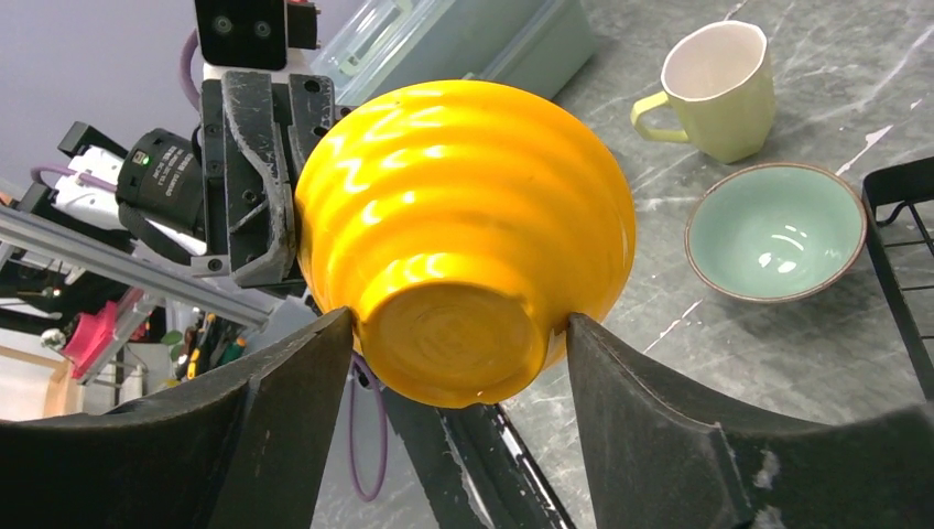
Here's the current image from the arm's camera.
- Which way should the camera pan to push the pale green bowl located at <777, 225> further from the centre of the view, right or left?
a: right b: left
- b
- Should the camera pan right to bring the pale green bowl located at <777, 225> to the centre of the shot?
a: yes b: no
- a
- Looking through the wrist camera, on which side of the gripper would you not find the pale yellow mug located at <740, 93>: right or left?
a: left b: right
- a
